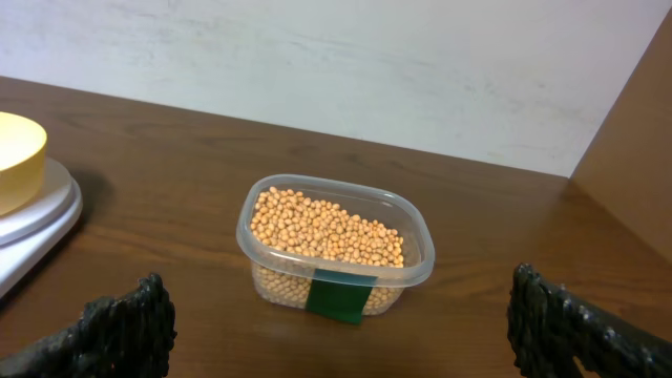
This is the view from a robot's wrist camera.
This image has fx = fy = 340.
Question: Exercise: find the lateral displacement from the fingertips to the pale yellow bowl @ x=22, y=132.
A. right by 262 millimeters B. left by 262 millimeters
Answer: B

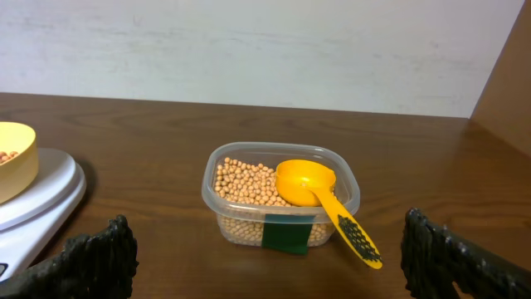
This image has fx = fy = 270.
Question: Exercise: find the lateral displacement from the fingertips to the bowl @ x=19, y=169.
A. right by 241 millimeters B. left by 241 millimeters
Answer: B

